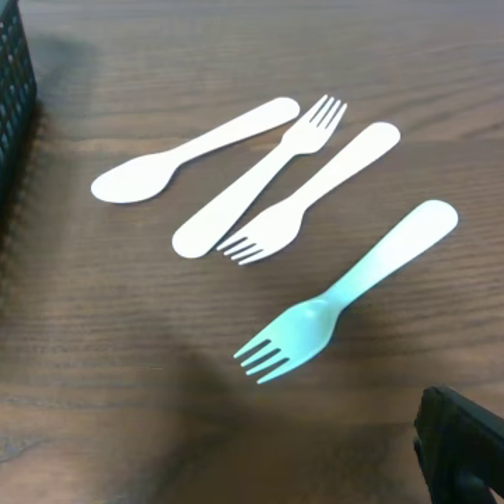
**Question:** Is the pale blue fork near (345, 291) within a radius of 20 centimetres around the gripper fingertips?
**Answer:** yes

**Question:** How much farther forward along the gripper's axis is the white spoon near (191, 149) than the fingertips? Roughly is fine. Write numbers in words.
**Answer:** twenty-four centimetres

